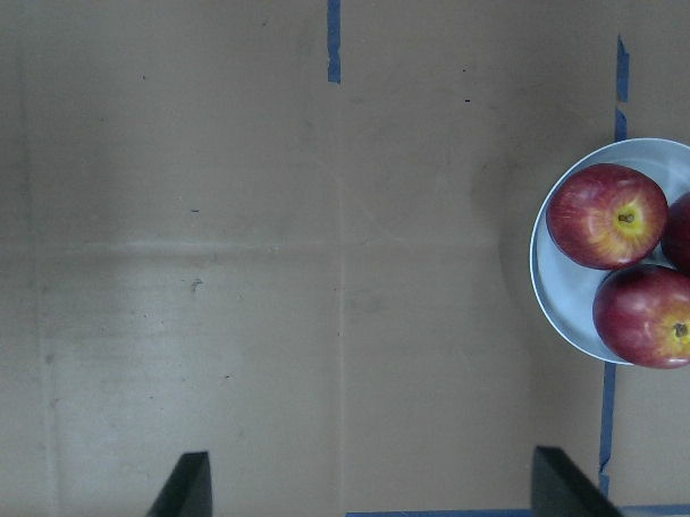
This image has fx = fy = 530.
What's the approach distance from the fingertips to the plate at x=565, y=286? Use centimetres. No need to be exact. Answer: Still 28 centimetres.
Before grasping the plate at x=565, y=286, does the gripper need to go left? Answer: Nope
